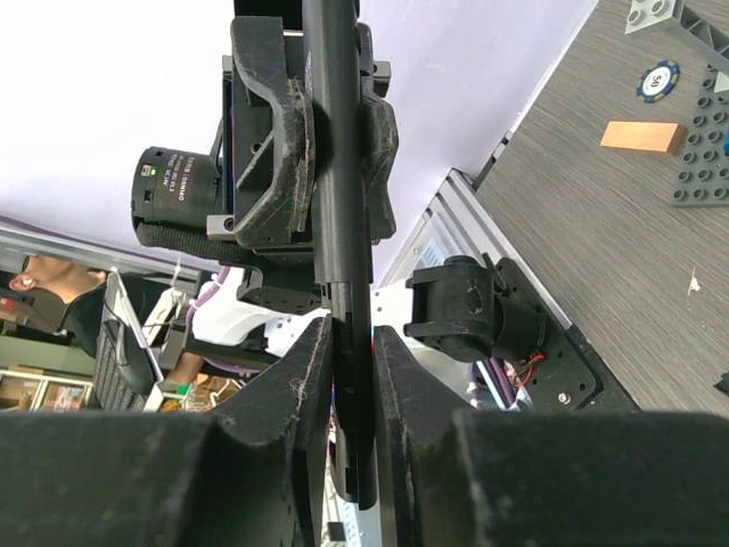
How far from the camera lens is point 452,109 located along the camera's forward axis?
677 millimetres

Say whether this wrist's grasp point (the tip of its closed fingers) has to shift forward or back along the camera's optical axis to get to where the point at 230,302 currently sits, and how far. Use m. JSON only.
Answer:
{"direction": "forward", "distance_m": 0.276}

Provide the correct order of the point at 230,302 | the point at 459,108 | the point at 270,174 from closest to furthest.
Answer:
the point at 270,174
the point at 230,302
the point at 459,108

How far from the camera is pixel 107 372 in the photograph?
0.737 metres

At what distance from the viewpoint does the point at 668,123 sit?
0.426 m

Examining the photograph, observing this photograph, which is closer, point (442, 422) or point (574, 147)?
point (442, 422)

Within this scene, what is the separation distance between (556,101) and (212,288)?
0.442 meters

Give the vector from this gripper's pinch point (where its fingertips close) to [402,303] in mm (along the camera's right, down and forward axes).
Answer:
(40, 11, 319)

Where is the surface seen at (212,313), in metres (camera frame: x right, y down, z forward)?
(-0.145, 0.039, 0.470)

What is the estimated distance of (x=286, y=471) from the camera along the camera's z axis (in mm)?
61

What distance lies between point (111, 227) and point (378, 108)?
0.655 m

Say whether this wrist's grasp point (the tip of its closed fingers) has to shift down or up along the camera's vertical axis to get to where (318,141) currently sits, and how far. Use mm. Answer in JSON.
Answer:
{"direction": "up", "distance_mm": 52}

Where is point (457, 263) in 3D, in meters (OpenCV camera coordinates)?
(0.084, -0.009, 0.449)

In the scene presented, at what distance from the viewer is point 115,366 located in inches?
27.68

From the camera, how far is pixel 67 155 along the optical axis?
0.606 metres

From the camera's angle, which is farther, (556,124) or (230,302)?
(556,124)

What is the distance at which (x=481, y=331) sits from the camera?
1.402 ft

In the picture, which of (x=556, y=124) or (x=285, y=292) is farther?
(x=556, y=124)

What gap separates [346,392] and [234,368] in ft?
1.646

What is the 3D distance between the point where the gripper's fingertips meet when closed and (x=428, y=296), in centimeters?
31.4

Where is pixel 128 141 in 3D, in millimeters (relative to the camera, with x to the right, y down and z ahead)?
(-294, -163, 608)

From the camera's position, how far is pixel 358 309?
0.422 ft

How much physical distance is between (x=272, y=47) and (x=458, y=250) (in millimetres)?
512

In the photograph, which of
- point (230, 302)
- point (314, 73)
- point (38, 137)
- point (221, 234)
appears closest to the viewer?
point (314, 73)

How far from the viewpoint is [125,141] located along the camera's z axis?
0.608 metres

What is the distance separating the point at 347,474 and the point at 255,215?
0.090m
